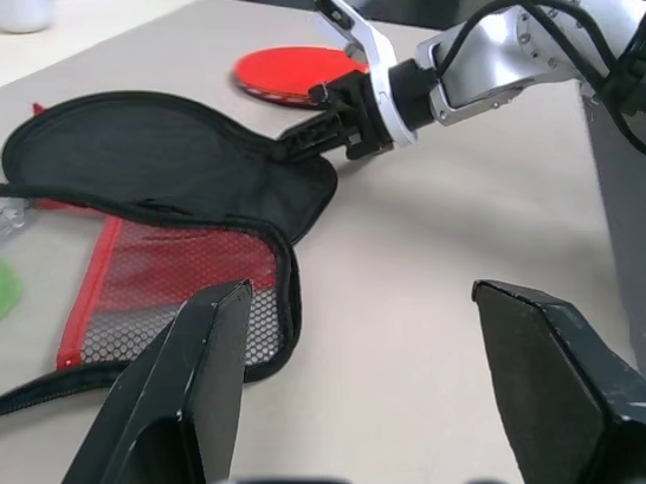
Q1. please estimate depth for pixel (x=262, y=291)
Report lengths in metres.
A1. 0.268 metres

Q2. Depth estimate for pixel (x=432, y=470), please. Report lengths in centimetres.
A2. 20.0 centimetres

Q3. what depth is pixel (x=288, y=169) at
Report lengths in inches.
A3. 14.7 inches

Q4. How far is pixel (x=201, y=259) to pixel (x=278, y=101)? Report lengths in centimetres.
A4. 25.0 centimetres

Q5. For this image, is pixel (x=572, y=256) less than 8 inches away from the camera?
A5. No

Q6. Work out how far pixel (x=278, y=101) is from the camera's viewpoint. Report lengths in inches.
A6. 18.9 inches

